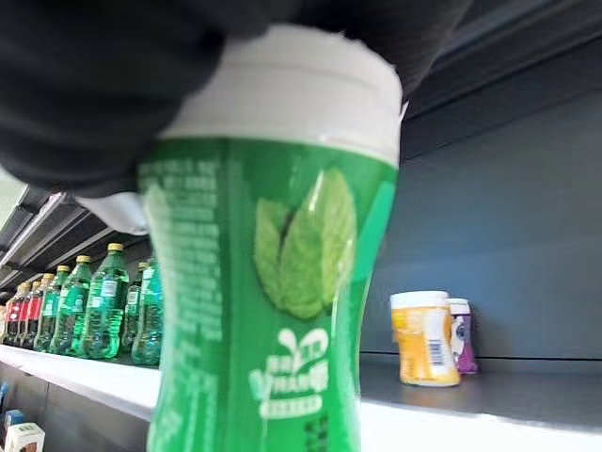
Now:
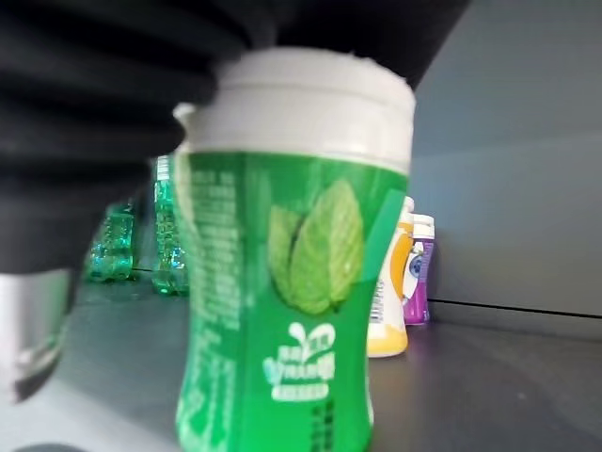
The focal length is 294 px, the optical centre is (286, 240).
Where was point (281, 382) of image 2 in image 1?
moved
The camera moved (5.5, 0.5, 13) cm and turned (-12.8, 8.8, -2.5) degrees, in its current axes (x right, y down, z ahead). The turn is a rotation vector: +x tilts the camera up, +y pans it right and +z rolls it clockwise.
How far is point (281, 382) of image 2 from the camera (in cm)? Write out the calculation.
Same point in image 1: it moved, so can't triangulate
Depth by eye ≈ 5.9 cm
